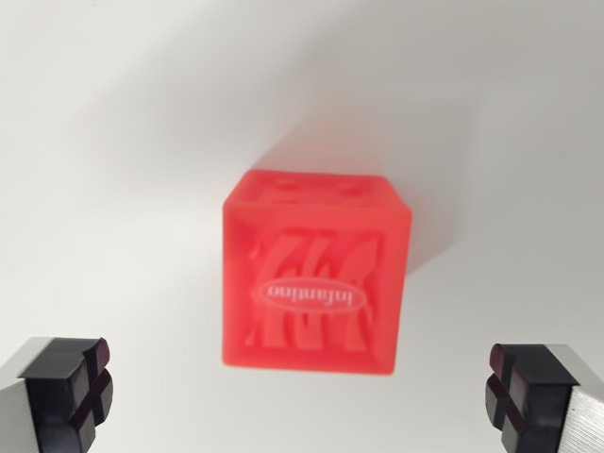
the red cube breadth: 0.053 metres
distance camera to the red cube: 0.138 metres
